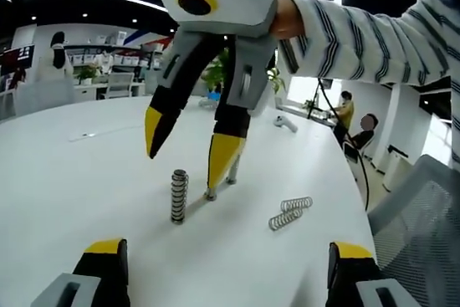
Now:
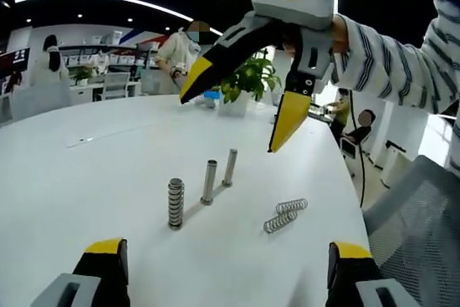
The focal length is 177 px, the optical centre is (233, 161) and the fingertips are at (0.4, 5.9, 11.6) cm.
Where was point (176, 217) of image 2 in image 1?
[179, 210]
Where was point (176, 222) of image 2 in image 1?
[179, 217]
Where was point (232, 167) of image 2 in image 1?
[236, 166]
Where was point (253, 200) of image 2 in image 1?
[258, 197]
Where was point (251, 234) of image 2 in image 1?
[255, 231]
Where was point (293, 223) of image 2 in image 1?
[298, 220]
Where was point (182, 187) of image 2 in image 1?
[186, 179]
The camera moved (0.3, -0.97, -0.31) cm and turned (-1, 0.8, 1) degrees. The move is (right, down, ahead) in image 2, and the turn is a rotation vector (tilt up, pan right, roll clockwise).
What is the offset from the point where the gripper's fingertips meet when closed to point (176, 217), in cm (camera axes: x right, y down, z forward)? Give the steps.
In image 1: (179, 210)
Lens distortion: small
Corrected for the turn = (179, 210) rotated by (1, -0.8, -1) degrees = (177, 208)
Disparity in y = 208 - 217 = -9 px, too small to triangulate
Depth by eye ~ 16.5 cm
Right of the camera ~ -5.7 cm
Down from the camera ~ 5.5 cm
From the fingertips = (right, down, depth) - fingertips = (-5.7, 5.5, 16.5) - (0.4, 5.9, 11.6) = (-6.1, -0.4, 4.9) cm
Between the fingers? no
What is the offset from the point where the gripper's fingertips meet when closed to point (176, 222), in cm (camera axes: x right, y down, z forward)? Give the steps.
In image 1: (179, 217)
Lens distortion: small
Corrected for the turn = (179, 217) rotated by (1, -0.8, -1) degrees = (178, 215)
Disparity in y = 215 - 222 = -7 px, too small to triangulate
Depth by eye ~ 16.9 cm
Right of the camera ~ -5.9 cm
Down from the camera ~ 6.3 cm
From the fingertips = (right, down, depth) - fingertips = (-5.9, 6.3, 16.9) - (0.4, 5.9, 11.6) = (-6.3, 0.4, 5.3) cm
Between the fingers? no
